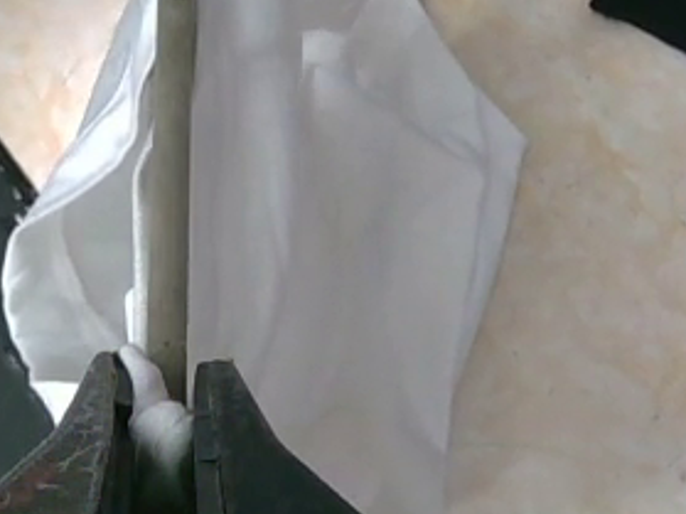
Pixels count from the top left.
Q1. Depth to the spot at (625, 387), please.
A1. around 510 mm

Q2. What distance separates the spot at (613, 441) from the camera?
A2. around 507 mm

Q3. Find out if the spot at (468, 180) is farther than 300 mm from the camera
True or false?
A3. true

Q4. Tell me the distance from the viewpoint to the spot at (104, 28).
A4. around 566 mm

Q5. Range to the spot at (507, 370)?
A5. around 517 mm

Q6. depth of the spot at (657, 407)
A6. around 508 mm

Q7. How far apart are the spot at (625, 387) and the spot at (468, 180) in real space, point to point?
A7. around 130 mm

